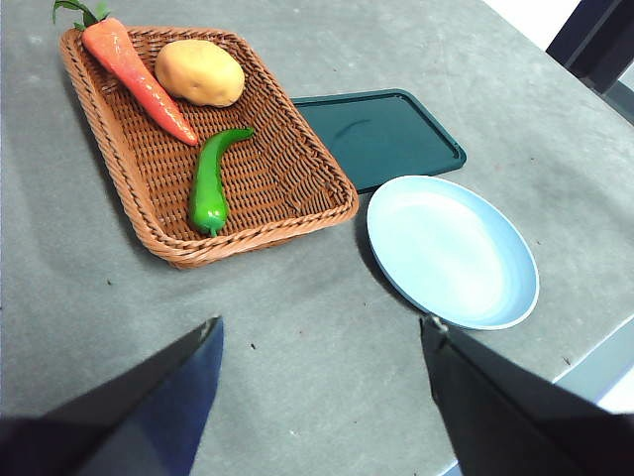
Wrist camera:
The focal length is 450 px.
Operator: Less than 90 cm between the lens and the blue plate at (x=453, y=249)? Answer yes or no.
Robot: yes
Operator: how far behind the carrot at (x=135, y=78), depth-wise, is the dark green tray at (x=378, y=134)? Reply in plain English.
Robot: Roughly 16.7 cm farther from the camera.
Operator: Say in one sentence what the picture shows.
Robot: The picture shows a grey tabletop with a basket of vegetable-like items, a tray and a plate, seen from above a gripper.
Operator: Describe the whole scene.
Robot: A brown woven basket sits on a grey surface, holding a carrot, a green pepper and a lumpy yellow item. A dark green tray and a pale blue round plate are beside it. Dark, blurry gripper fingers show at the bottom of the view.
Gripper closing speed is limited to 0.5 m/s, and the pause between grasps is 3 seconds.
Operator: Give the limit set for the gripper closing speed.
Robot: 0.5 m/s
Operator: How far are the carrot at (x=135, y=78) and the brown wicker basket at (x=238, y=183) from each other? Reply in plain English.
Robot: Close to 13.4 cm.
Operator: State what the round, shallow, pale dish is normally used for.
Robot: It is normally used for holding or serving food.
